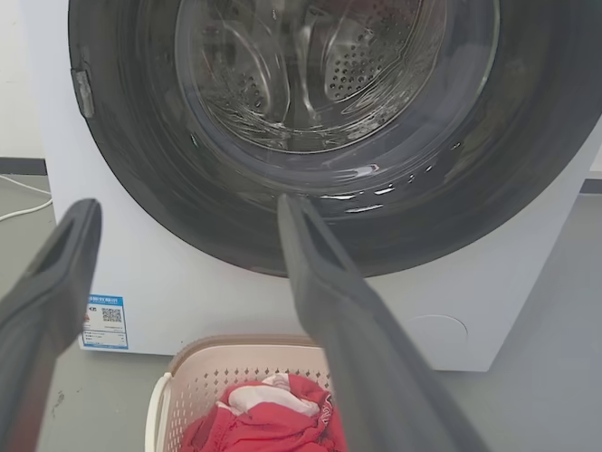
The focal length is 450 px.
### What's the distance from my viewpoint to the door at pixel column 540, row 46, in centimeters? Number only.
41.5

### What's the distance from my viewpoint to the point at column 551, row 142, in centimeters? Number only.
45.5

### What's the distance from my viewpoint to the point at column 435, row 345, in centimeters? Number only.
68.7

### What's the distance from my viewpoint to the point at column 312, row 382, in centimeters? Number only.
59.5

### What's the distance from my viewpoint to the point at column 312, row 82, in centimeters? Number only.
48.7

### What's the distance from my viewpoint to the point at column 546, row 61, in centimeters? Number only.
42.0

